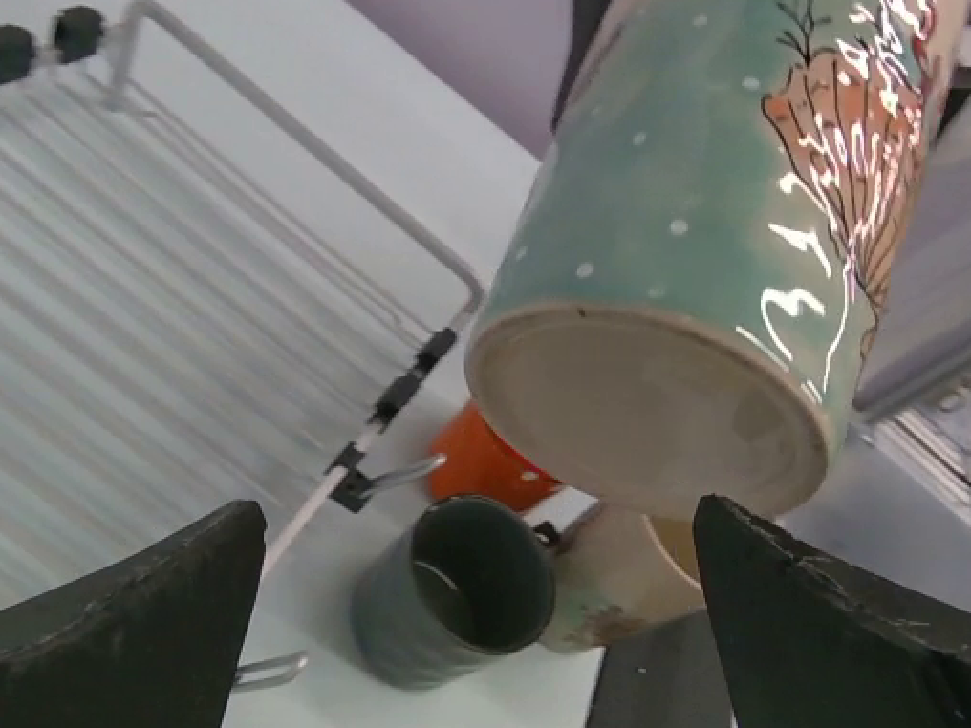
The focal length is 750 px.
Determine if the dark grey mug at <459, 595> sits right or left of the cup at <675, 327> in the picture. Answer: left
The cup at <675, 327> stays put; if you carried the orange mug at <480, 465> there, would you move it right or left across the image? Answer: right
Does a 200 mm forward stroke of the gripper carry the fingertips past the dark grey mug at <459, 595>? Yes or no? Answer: Yes.
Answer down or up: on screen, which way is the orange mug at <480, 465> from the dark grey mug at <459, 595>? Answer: up
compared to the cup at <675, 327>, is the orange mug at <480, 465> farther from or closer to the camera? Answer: farther
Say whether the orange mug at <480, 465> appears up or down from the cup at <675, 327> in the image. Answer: down
